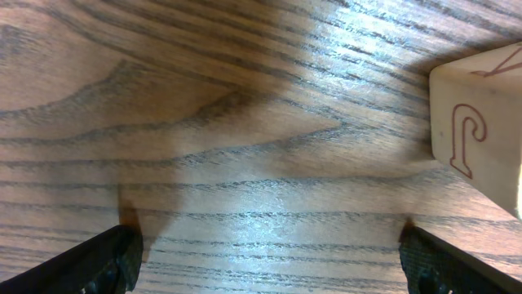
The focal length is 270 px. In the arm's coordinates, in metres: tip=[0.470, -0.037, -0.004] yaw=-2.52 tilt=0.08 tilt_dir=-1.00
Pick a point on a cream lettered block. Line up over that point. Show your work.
Cream lettered block: pixel (481, 122)
Going straight down, the gripper lands at: (259, 239)
Gap right in the picture ≈ 0.047 m
Gap up in the picture ≈ 0.051 m
Picture right, in the arm's axes = (cos(yaw), sin(yaw)) = (cos(-2.52), sin(-2.52)) = (-0.813, -0.582)
Picture up, in the arm's axes = (-sin(yaw), cos(yaw)) = (0.582, -0.813)
Move = gap right * picture right + gap up * picture up = 0.047 * (-0.813, -0.582) + 0.051 * (0.582, -0.813) = (-0.009, -0.069) m
Goal = tip + move = (0.470, -0.037) + (-0.009, -0.069) = (0.461, -0.106) m
Length of the move = sqrt((-0.009)^2 + (-0.069)^2) = 0.070 m
Lined up already (within 0.02 m)? 0.070 >= 0.02, so no
